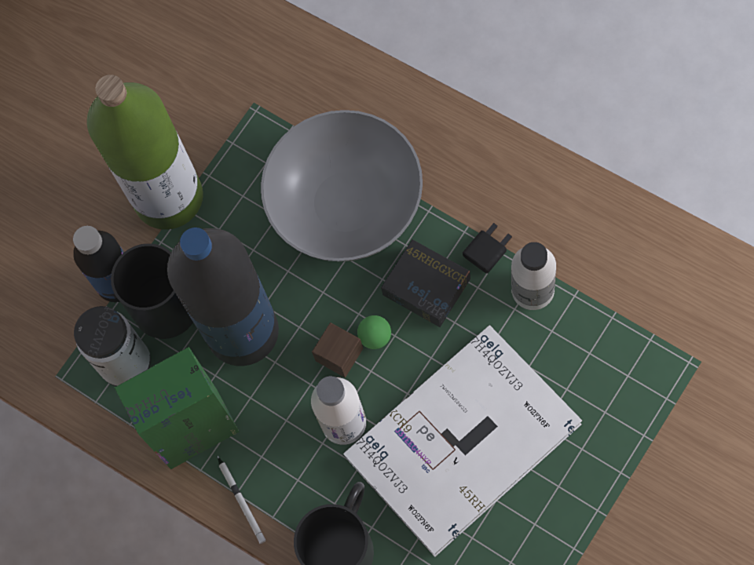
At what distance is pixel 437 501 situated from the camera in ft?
6.11

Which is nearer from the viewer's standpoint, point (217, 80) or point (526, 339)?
point (526, 339)

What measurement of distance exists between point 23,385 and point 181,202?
0.950 feet

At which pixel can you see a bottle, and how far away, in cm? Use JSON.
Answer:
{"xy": [144, 153], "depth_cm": 180.6}

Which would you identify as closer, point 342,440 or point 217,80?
point 342,440

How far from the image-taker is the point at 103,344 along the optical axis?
183.4cm

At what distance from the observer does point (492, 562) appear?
73.03 inches

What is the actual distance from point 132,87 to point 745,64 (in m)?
1.38

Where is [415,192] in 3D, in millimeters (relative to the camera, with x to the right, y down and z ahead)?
(46, -108, 1963)

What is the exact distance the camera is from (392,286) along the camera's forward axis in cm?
193.8

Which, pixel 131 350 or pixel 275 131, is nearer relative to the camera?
pixel 131 350

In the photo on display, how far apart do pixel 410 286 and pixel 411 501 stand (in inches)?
10.02

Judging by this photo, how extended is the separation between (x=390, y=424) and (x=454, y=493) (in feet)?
0.36

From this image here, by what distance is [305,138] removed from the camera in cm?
200.1

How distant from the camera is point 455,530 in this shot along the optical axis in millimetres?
1851

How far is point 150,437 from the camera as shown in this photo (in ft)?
5.84

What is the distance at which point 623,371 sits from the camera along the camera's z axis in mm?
1914

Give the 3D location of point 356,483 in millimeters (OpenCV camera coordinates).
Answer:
(-23, 225, 1837)
